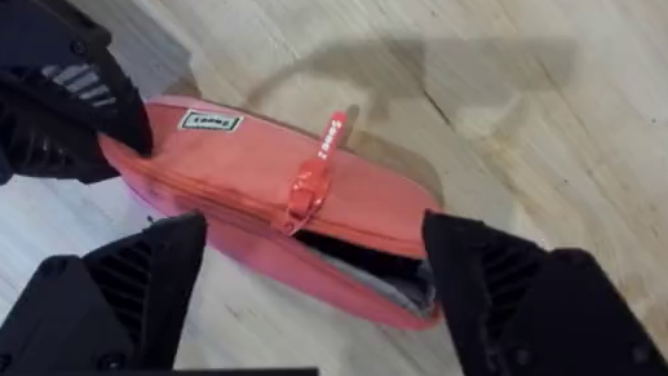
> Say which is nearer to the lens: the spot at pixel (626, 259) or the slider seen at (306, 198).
The slider seen at (306, 198)
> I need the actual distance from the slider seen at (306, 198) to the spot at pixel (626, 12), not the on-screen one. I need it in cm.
Roughly 23.0 cm
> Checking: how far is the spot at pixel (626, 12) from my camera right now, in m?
Roughly 0.300 m
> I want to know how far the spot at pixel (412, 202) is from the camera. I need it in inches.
Roughly 10.7 in
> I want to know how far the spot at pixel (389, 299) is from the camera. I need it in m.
Roughly 0.270 m
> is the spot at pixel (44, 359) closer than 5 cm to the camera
No
